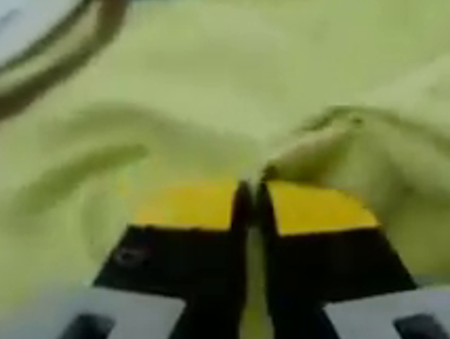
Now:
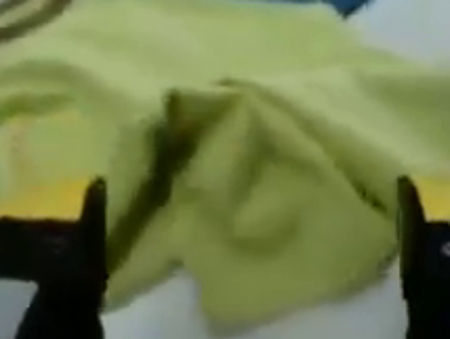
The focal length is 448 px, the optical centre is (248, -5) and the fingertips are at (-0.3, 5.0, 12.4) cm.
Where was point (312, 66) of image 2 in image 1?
[432, 55]
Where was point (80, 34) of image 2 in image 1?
[143, 58]
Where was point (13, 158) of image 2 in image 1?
[87, 237]
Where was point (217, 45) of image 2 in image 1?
[309, 36]
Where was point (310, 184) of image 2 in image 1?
out of view
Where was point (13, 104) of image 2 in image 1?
[76, 168]
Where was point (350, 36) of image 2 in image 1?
out of view
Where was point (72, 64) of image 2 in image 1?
[138, 102]
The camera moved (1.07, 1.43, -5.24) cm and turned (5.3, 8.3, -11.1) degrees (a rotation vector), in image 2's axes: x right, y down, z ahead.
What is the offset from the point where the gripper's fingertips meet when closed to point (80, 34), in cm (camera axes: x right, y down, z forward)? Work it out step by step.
Same point in image 1: (143, 58)
Lens distortion: significant, but it mostly cancels in the depth
With the camera's turn undone = (143, 58) rotated by (-5.3, -8.3, 11.1) degrees = (54, 75)
Shift in y = 75 - 34 = 41 px
Pixels from centre = 75 - (-5) = 80 px
Depth = (focal length * move down - pixels from centre * move ahead) / shift = (448 * 1.43 - 80 * (-5.24)) / 41 = (640.64 - (-419.2)) / 41 = 1059.84 / 41 = 25.8 cm
Right of the camera ≈ -10.2 cm
Down from the camera ≈ 2.4 cm
Offset = (right, down, depth) - fingertips = (-10.2, 2.4, 25.8) - (-0.3, 5.0, 12.4) = (-9.9, -2.6, 13.4) cm
Between the fingers? no
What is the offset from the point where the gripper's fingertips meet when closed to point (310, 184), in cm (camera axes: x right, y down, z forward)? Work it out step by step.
Same point in image 1: out of view, so can't triangulate
Estimated depth ≈ 17.7 cm
Right of the camera ≈ 2.6 cm
Down from the camera ≈ 8.0 cm
Offset = (right, down, depth) - fingertips = (2.6, 8.0, 17.7) - (-0.3, 5.0, 12.4) = (2.9, 3.0, 5.3) cm
Between the fingers? no
